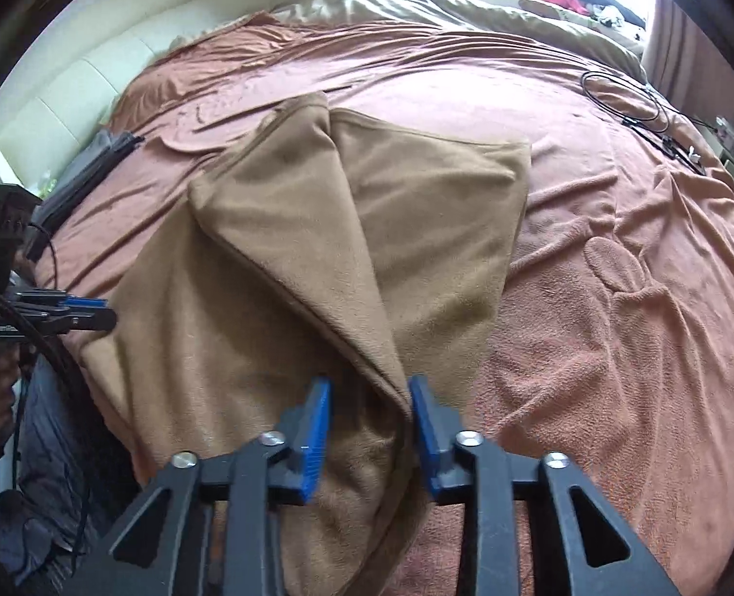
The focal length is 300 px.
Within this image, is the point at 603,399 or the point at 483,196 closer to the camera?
the point at 603,399

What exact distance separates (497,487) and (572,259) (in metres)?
0.206

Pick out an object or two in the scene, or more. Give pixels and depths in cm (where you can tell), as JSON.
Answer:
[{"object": "grey pouch", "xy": [91, 170]}, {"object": "tan garment", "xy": [422, 212], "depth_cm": 19.8}, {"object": "bed", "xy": [616, 367], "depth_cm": 15.0}, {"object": "thin black cable", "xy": [631, 96]}]

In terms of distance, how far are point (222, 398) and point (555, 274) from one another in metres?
0.234

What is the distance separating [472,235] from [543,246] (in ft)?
0.227

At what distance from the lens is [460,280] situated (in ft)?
0.558

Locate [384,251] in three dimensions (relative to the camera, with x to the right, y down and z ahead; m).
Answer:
(0.011, -0.028, 0.185)

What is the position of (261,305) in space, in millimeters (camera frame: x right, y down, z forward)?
(-58, 4, 162)

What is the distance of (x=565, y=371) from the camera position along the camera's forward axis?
156 millimetres

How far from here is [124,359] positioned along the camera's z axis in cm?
15.6

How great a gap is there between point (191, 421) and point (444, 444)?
5.19 inches

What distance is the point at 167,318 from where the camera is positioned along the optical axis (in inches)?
6.54

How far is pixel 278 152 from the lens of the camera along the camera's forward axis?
0.192 meters

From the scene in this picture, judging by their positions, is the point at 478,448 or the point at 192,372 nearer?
the point at 478,448

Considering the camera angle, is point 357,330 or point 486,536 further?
point 357,330

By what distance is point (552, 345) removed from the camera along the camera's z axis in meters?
0.170

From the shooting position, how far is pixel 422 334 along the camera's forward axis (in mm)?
156

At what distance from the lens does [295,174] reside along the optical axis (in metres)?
0.189
